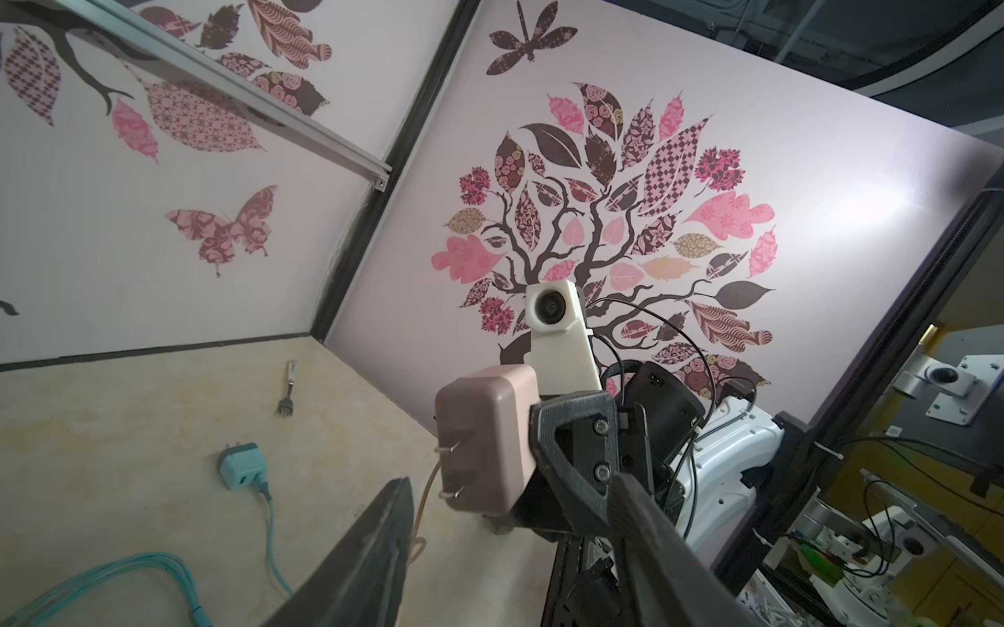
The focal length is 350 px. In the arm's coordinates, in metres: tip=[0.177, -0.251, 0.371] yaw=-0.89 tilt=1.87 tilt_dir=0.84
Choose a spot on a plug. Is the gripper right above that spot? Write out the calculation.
Plug: pixel (483, 439)
Spot straight below the gripper: below the image
Error right in the image ≈ -0.008 m
Error up in the image ≈ 0.021 m
Image right, in the arm's axes = (cos(yaw), sin(yaw)) = (cos(-0.89), sin(-0.89)) = (0.629, -0.777)
Image up, in the arm's axes = (-sin(yaw), cos(yaw)) = (0.777, 0.629)
Move = error right * image right + error up * image up = -0.008 * (0.629, -0.777) + 0.021 * (0.777, 0.629) = (0.011, 0.019) m
Goal = tip + move = (0.177, -0.251) + (0.011, 0.019) = (0.188, -0.232) m
Distance to move = sqrt(0.011^2 + 0.019^2) = 0.022 m
Lined up (within 0.02 m)? 0.022 >= 0.02, so no
